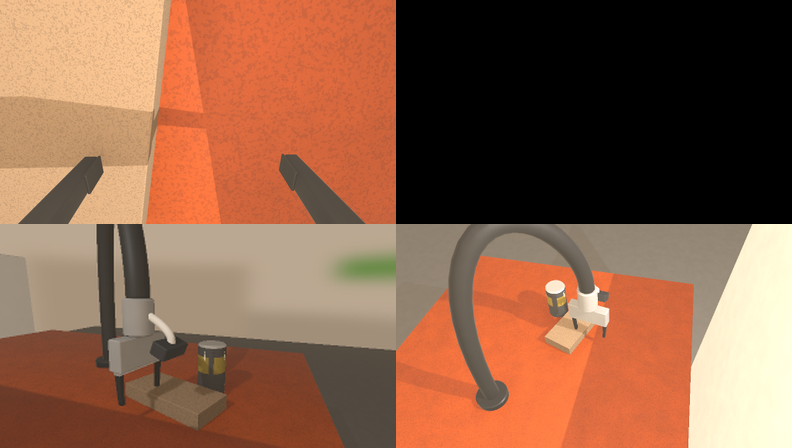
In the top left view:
1. Need to align with the box: what's my horizontal and vertical correction?
Left by 0.053 meters, up by 0.031 meters.
2. How far does the TCP still need to travel forward to reach the level of the box?
~0.006 meters.
